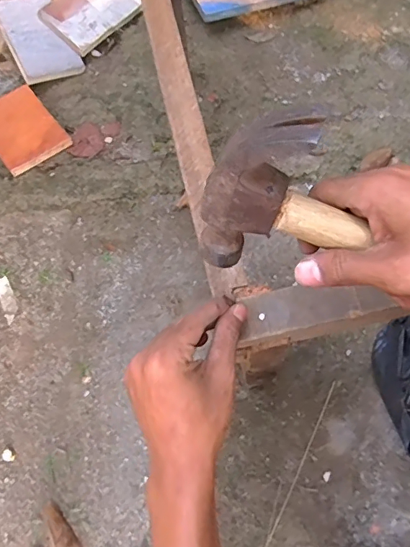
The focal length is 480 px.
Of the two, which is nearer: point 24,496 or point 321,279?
point 321,279

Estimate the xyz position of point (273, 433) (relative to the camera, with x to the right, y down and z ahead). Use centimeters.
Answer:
(9.0, 21.1, 64.2)

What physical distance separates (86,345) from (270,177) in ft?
1.669

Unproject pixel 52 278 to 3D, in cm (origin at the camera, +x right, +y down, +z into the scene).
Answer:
(-23.5, 0.7, 74.4)

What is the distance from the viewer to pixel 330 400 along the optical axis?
65.5 cm

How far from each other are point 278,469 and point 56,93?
720 millimetres

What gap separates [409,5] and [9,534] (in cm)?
107.9

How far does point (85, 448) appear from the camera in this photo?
26.09 inches

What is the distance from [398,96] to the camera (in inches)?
31.45

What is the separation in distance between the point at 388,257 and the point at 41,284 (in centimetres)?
60.0

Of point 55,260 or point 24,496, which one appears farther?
point 55,260

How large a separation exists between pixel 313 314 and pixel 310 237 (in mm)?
132

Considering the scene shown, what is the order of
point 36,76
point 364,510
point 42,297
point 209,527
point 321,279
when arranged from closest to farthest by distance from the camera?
point 321,279, point 209,527, point 364,510, point 42,297, point 36,76

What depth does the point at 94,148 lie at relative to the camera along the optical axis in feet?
2.643

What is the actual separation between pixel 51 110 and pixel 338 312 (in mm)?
668

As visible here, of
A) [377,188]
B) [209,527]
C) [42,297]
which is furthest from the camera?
[42,297]

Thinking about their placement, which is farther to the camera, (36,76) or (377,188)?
(36,76)

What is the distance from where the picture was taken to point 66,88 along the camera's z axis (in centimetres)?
86.2

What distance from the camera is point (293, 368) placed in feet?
2.226

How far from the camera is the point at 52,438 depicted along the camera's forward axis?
0.669m

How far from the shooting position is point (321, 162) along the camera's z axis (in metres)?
0.767

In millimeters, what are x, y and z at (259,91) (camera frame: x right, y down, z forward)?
(95, -319, 825)

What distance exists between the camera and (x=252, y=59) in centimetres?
84.8
